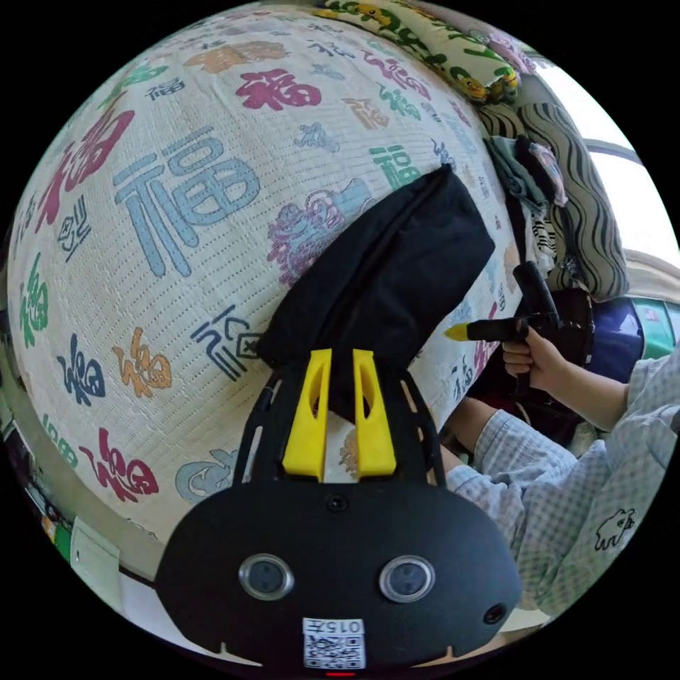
Work out how far pixel [207, 455] is from the camera's viewpoint.
15.0cm.
How much more distant from the viewpoint is pixel [370, 275] than pixel [383, 450]?
10.9cm.
What is the distance between pixel [295, 270] and pixel [301, 320], measured point to point?
4.5cm.
Where along the depth axis is pixel [301, 320], counting from the camera?
14.8cm.
What's the z-distance of pixel [229, 447] from the camera?
15.9cm.
